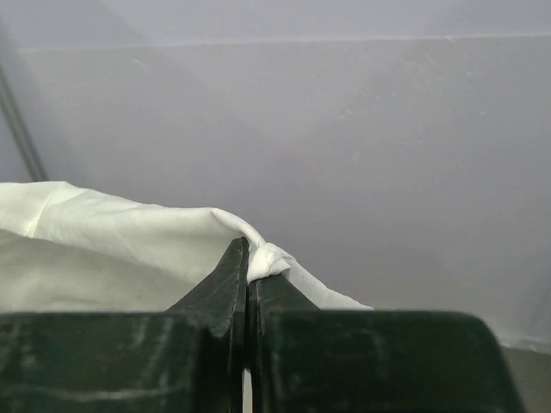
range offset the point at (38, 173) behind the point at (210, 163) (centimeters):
13.1
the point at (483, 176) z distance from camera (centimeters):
64.7
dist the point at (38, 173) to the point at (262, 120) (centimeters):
62.4
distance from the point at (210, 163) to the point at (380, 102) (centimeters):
36.0
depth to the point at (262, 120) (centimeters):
70.7
